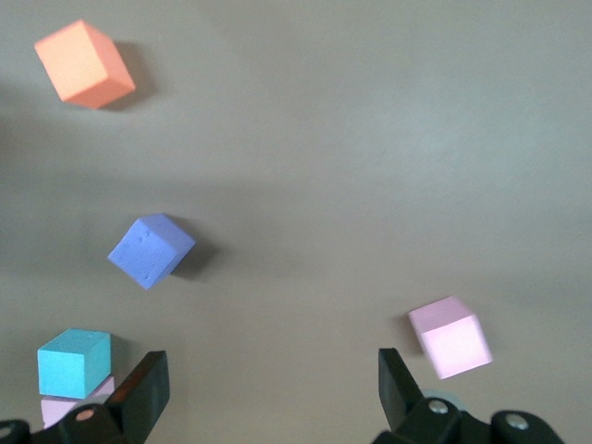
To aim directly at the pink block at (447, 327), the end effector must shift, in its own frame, down.
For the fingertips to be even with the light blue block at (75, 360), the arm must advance 25.9 cm.
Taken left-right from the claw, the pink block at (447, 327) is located 18.0 cm right.
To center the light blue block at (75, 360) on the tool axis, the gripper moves 26.0 cm left and 13.9 cm down.
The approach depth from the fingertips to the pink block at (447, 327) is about 22.5 cm.
